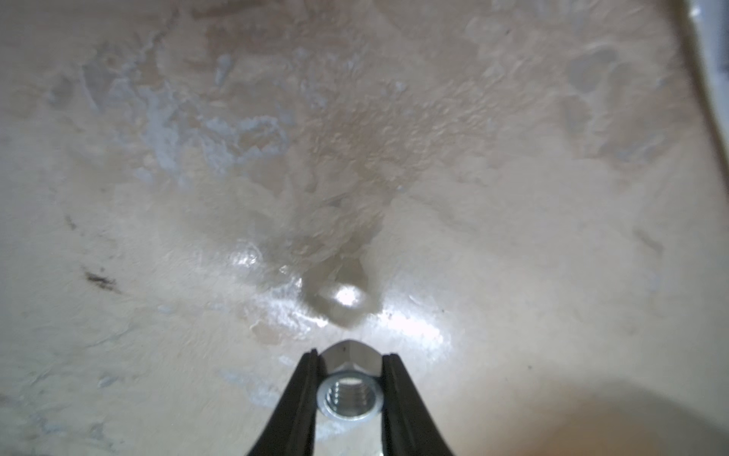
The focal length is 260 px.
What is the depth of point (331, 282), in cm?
10.2
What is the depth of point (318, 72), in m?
0.079
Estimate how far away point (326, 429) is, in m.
0.128
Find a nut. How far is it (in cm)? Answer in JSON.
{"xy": [350, 398], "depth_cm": 8.7}
